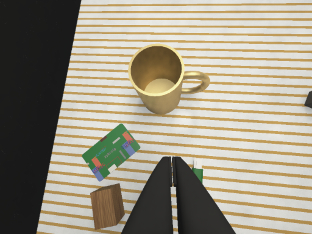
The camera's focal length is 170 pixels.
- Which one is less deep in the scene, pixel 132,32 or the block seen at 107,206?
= block seen at 107,206
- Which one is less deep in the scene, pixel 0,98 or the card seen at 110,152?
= card seen at 110,152
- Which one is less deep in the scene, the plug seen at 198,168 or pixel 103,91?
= plug seen at 198,168
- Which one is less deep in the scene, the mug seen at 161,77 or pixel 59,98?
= mug seen at 161,77
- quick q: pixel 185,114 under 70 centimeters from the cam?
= Yes
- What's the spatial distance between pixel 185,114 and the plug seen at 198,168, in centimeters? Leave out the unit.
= 8.6
